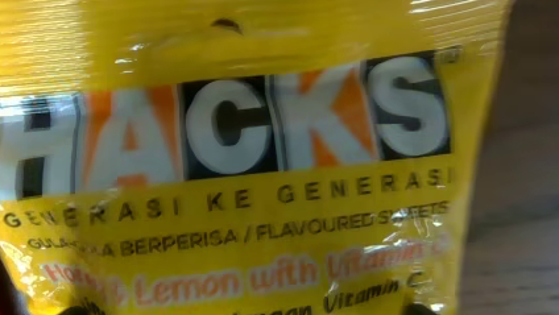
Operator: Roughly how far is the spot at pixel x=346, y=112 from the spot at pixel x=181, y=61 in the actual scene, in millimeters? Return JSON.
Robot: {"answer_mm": 32}
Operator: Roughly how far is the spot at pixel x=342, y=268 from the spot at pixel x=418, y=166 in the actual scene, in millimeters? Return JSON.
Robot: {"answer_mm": 24}
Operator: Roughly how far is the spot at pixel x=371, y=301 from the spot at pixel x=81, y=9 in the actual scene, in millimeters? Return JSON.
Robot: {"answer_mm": 80}
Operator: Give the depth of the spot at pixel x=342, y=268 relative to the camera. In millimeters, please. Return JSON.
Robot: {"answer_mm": 84}
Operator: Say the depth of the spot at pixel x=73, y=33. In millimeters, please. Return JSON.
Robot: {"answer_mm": 78}
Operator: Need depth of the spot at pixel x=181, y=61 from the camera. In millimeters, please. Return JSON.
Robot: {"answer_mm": 80}
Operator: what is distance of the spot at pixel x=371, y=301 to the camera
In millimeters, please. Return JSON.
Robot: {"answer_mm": 88}
